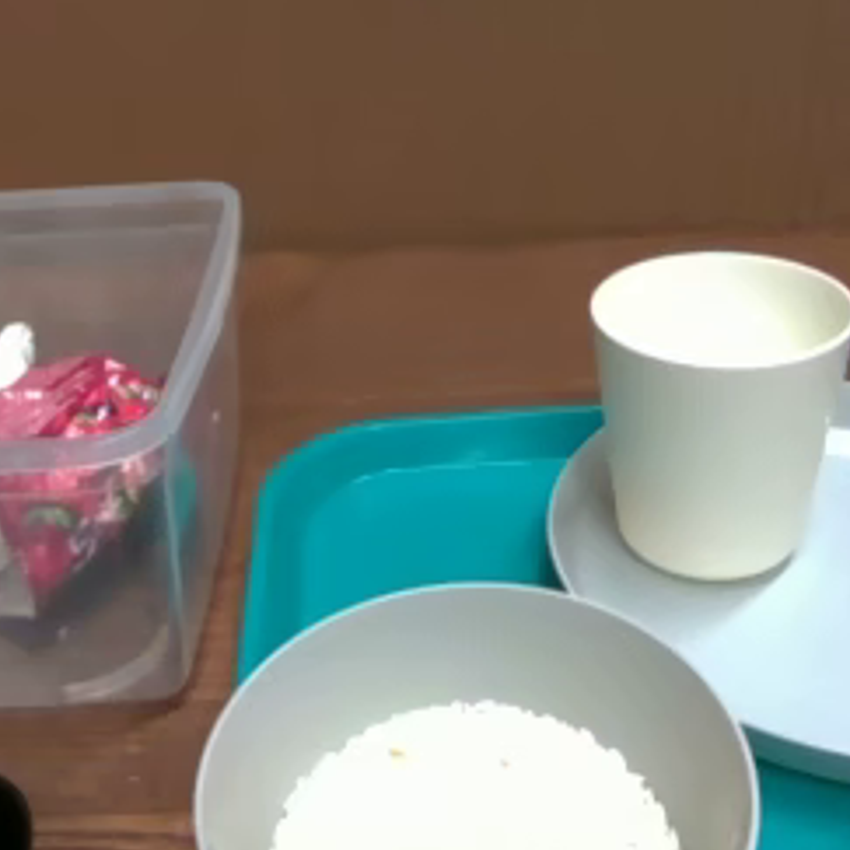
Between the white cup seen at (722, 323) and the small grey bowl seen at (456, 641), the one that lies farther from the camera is the white cup.
